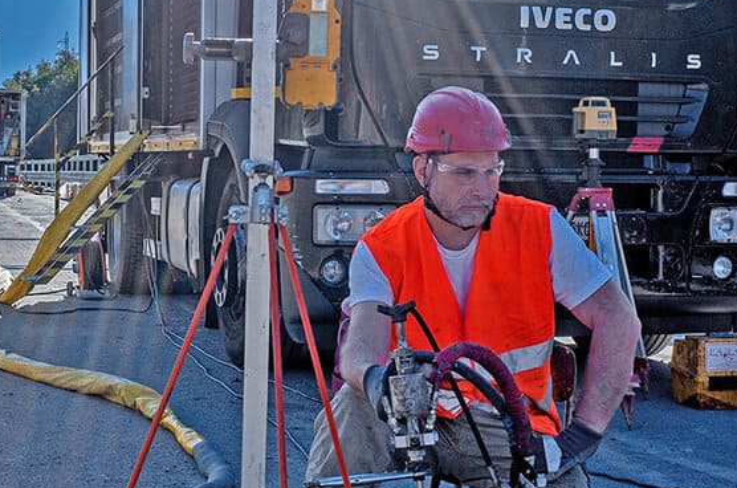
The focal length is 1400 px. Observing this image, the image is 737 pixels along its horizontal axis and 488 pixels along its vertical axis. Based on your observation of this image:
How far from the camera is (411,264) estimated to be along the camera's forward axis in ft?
13.7

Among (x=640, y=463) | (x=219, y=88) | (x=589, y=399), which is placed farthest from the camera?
(x=219, y=88)

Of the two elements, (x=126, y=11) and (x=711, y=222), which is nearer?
(x=711, y=222)

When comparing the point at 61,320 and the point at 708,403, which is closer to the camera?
the point at 708,403

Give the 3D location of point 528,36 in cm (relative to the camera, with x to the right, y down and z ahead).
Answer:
(89, -116, 785)

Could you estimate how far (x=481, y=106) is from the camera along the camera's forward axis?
4.10 metres

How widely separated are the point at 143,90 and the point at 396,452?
800 centimetres

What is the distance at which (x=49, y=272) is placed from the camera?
499 inches

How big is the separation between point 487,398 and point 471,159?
838 millimetres

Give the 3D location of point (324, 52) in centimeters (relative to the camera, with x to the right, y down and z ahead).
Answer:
(-14, -60, 435)

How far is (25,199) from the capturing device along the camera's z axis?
44.4 meters

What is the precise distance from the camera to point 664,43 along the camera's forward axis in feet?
26.8

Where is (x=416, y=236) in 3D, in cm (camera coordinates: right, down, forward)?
(14, -2, 420)

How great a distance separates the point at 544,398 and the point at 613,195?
4018 millimetres

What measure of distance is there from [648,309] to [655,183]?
0.76 meters

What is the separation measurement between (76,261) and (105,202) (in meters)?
2.59

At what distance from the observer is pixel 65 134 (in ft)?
64.3

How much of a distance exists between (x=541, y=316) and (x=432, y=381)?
2.42 ft

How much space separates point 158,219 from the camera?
1161cm

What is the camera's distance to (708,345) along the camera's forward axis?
8.15 meters

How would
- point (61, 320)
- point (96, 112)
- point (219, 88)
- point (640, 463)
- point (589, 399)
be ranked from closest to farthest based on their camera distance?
point (589, 399)
point (640, 463)
point (219, 88)
point (61, 320)
point (96, 112)

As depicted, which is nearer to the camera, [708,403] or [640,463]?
[640,463]

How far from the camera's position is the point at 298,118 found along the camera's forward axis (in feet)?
25.8
